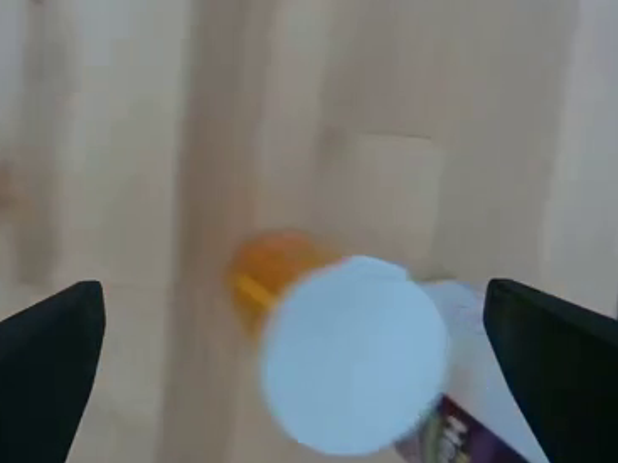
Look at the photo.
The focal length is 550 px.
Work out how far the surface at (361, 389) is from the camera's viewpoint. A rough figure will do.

131 millimetres.

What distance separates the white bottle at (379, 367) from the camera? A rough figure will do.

132 millimetres.

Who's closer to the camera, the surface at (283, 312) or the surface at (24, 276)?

The surface at (283, 312).

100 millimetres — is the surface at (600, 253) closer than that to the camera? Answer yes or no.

No.

